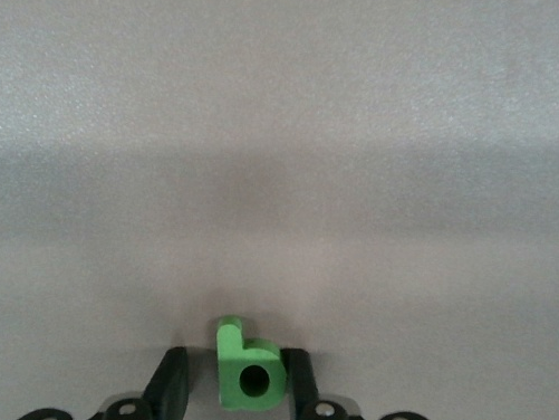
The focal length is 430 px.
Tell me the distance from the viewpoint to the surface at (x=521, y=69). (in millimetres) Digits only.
141
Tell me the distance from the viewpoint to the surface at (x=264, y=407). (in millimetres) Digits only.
147
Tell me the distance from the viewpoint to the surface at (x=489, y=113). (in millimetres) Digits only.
143
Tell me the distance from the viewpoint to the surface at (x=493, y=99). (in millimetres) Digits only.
143
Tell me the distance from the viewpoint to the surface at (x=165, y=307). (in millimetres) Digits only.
150
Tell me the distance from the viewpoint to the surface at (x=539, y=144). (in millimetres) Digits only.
145
